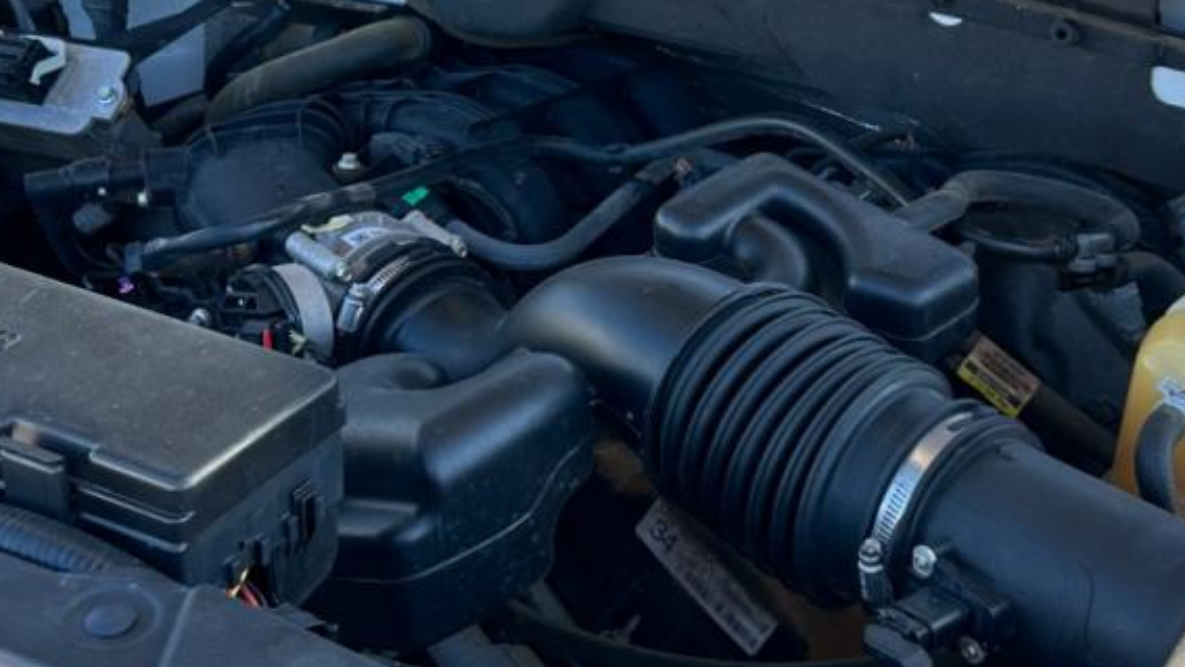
How distant is the hose clamp located at 908,496 from the black fuse box located at 26,398? I need it in cm.
=> They're about 42cm apart.
I'm about to grab the black rubber hose located at 870,465. How wide is it? I need it in cm.
=> It's about 12cm across.
Roughly how long would you say the hose clamp located at 908,496 is? I need it in cm.
=> Estimated 10cm.
How far away does the black rubber hose located at 870,465 sit from the point where this was shot? I need it in cm.
=> The black rubber hose located at 870,465 sits about 156cm away.
